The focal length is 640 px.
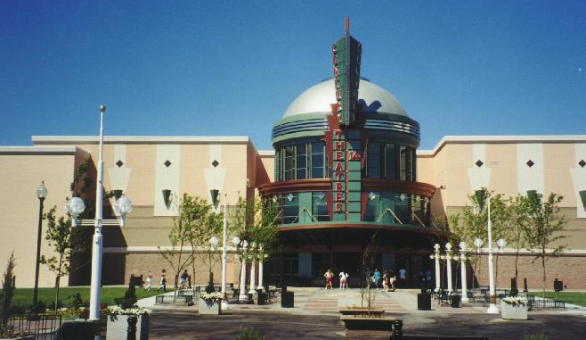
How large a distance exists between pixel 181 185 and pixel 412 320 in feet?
131

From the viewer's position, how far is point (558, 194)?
214ft

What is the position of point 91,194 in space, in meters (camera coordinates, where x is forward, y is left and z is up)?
(65.64, 20.81, -2.48)

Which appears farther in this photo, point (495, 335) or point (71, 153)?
point (71, 153)

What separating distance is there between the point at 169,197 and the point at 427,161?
30.1 meters

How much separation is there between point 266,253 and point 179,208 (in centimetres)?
1585

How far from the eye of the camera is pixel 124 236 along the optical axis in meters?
65.7

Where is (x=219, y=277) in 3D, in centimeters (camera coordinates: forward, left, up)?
(6498, 749, -1099)

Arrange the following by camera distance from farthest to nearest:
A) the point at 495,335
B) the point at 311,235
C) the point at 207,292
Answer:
the point at 311,235 > the point at 207,292 > the point at 495,335

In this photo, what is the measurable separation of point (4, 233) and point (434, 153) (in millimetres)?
46408

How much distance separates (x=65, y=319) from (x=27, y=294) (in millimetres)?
23451

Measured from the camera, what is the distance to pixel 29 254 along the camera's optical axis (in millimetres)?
58346

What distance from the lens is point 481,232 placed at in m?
53.2

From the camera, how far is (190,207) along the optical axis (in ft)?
174

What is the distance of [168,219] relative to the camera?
6545cm

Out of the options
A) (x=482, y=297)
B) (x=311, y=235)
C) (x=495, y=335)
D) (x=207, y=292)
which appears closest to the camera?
(x=495, y=335)

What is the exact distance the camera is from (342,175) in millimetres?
61791

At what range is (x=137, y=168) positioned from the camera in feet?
218

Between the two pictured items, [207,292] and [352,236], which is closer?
[207,292]

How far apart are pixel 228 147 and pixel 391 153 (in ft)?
55.8

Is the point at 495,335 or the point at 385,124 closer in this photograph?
the point at 495,335

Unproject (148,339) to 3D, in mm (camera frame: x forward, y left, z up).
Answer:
(22539, 5125, -5992)

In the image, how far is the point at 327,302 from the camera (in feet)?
142
